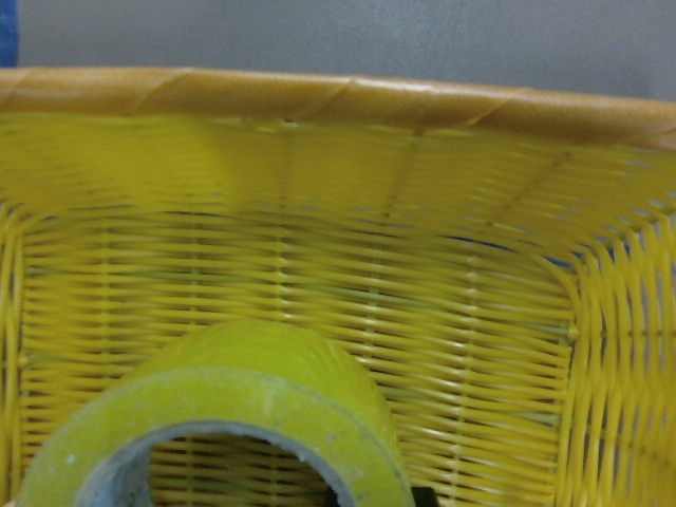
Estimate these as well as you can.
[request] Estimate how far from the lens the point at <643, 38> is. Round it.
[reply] 19 cm
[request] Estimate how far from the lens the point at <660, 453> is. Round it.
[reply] 15 cm
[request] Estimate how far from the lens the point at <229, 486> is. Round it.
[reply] 19 cm
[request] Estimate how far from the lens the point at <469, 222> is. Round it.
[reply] 18 cm
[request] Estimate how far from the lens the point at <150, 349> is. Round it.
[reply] 19 cm
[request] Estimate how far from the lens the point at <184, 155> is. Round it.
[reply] 15 cm
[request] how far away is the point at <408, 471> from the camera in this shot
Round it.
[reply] 19 cm
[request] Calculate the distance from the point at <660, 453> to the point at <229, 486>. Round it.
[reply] 15 cm
